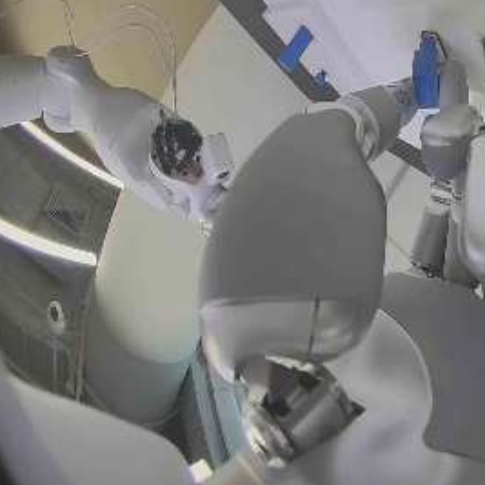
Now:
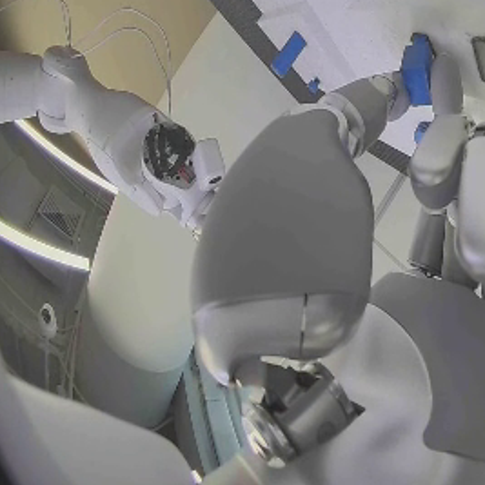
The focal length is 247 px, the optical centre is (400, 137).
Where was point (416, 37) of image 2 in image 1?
[426, 37]
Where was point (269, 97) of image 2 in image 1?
[275, 90]
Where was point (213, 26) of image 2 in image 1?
[216, 18]
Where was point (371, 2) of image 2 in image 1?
[381, 0]
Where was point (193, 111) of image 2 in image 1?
[198, 104]
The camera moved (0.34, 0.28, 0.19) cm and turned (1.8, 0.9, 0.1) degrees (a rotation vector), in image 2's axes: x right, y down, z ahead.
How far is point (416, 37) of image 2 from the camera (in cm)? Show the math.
Match in image 1: (426, 37)
Lens distortion: too large to triangulate
Depth by eye ≈ 11.9 cm
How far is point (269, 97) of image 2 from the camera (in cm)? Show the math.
Match in image 1: (275, 90)
Lens distortion: too large to triangulate
Depth by eye ≈ 130.3 cm
